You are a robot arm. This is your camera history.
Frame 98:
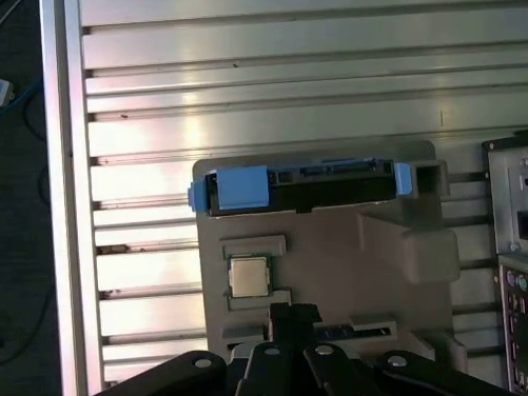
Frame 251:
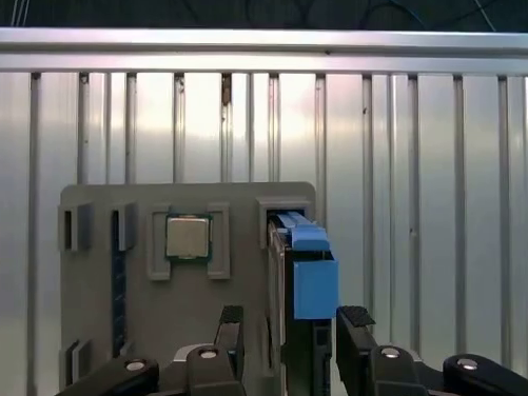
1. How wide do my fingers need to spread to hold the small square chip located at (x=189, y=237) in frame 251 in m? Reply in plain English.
Looks like 0.033 m.
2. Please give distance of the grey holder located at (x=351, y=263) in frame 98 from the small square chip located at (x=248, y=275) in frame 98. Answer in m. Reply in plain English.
approx 0.092 m
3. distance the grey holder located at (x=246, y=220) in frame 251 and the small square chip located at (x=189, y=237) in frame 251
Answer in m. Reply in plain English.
About 0.047 m.
